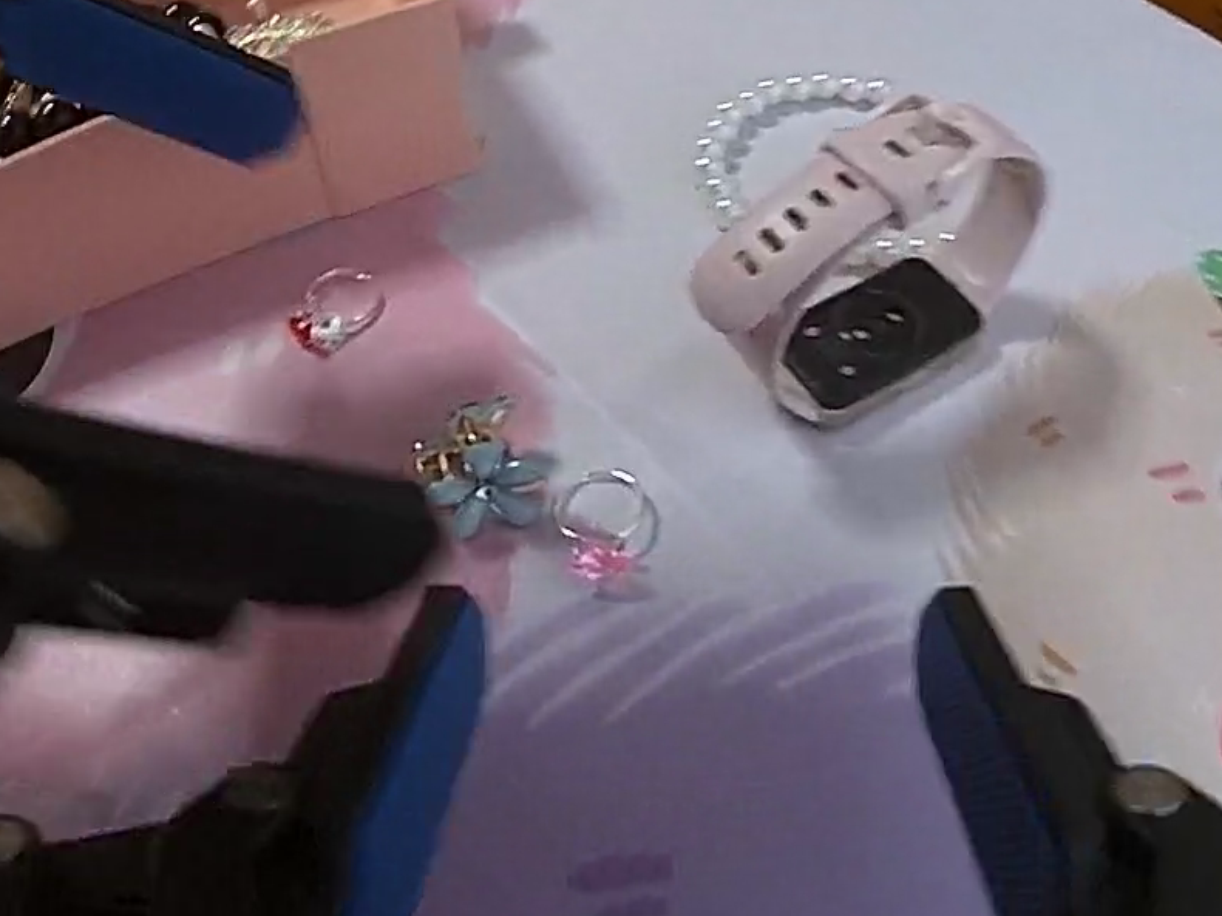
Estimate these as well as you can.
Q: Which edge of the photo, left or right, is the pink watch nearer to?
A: Right
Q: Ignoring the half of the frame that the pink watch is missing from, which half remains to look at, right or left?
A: Right
